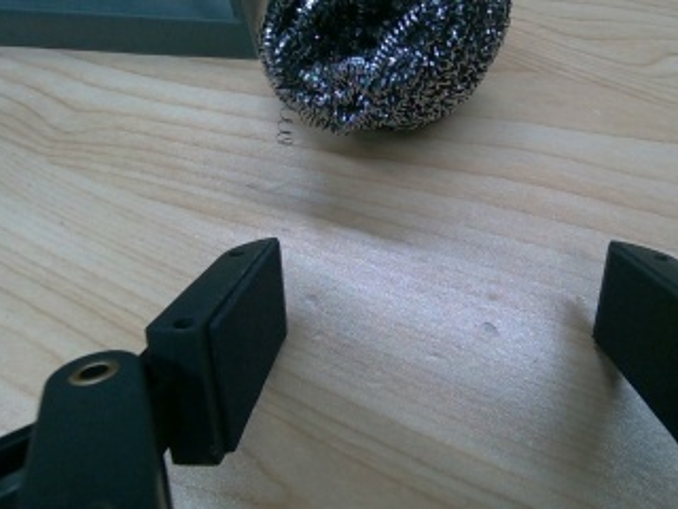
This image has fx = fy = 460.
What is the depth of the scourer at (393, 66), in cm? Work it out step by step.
Physical size ≈ 4.9 cm
Edges: (263, 66), (488, 66)
Size in the image = 488 − 263 = 225 px
Depth = focal length × physical size ÷ size in the image = 460 × 4.9 ÷ 225 = 10.0 cm
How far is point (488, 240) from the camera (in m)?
0.12
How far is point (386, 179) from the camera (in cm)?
12.6
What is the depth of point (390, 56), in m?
0.09
